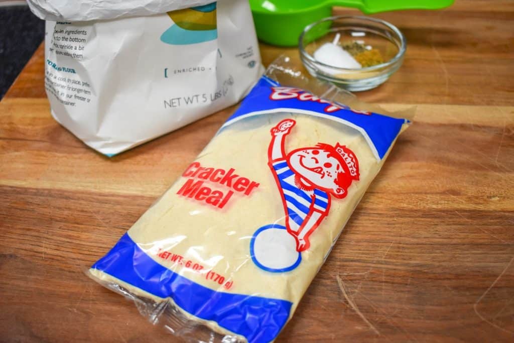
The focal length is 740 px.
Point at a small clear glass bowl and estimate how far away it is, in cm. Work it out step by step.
Position in the image: (362, 37)
Endpoints: (298, 46), (404, 52)
Size in the image = √((404 − 298)² + (52 − 46)²) = 106 px
Real size ≈ 8.9 cm
Distance = focal length × real size / size in the image = 740 × 8.9 / 106 = 62.1 cm
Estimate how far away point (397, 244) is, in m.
0.48
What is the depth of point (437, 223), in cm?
48.7
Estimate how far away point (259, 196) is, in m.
0.47
